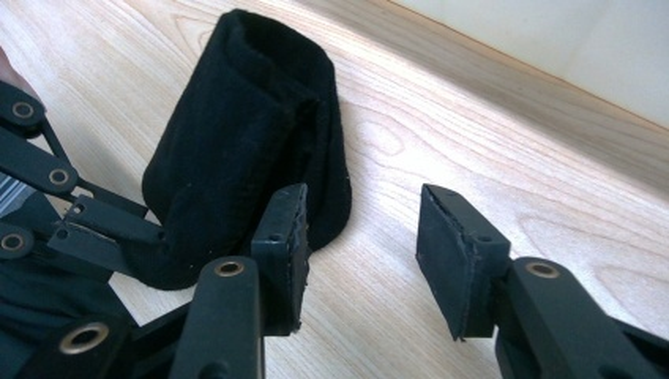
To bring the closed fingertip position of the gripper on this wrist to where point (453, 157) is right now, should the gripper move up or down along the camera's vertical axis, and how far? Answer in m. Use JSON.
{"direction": "up", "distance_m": 0.022}

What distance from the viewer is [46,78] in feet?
0.736

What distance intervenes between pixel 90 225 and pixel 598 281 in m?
0.173

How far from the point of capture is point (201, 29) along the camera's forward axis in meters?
0.204

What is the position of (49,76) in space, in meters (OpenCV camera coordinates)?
(-0.187, -0.075, 0.225)

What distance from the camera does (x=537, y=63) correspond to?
0.139 metres

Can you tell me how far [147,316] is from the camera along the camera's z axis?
0.150m

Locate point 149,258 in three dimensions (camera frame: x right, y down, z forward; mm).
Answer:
(-65, 24, 121)

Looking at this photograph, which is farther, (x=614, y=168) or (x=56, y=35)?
(x=56, y=35)

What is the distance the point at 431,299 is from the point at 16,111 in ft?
0.495

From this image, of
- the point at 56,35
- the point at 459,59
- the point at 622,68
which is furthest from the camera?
the point at 56,35

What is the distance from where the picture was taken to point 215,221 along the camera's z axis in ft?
0.400

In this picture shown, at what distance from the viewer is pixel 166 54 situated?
205 mm

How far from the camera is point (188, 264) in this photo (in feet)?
0.395

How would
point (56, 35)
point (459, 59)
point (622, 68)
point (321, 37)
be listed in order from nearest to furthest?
point (622, 68) → point (459, 59) → point (321, 37) → point (56, 35)

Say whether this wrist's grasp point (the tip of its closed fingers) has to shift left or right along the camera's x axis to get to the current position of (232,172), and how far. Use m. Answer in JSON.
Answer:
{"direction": "left", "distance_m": 0.044}

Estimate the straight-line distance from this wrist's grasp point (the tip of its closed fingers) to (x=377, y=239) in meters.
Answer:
0.030

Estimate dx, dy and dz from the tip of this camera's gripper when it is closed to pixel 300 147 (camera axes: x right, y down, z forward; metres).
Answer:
(-0.021, -0.024, 0.012)

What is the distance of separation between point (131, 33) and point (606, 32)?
0.249m

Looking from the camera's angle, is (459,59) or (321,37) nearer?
(459,59)

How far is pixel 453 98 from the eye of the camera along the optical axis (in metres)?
0.151

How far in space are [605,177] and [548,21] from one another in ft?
0.198

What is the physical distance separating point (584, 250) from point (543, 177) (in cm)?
2.9

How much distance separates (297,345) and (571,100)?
0.147 metres

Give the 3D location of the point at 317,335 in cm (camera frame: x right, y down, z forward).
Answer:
(-0.6, 5.6, 13.2)

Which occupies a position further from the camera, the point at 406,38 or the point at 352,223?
the point at 406,38

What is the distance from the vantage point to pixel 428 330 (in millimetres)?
123
